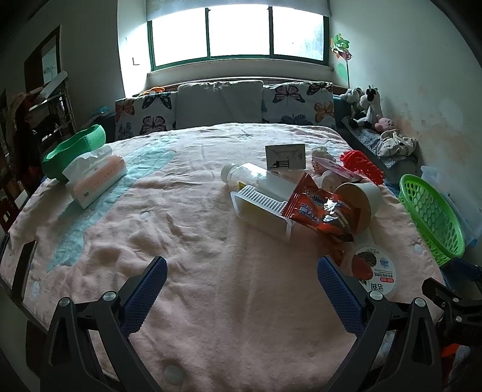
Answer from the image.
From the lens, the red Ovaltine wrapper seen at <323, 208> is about 220 millimetres away.
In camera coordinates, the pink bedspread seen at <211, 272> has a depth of 211 millimetres.
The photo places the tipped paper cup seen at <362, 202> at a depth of 215 millimetres.
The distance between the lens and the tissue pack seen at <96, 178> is 326 millimetres.
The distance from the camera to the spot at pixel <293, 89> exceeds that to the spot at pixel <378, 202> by 806 millimetres.
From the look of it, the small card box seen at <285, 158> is 283 millimetres from the camera.
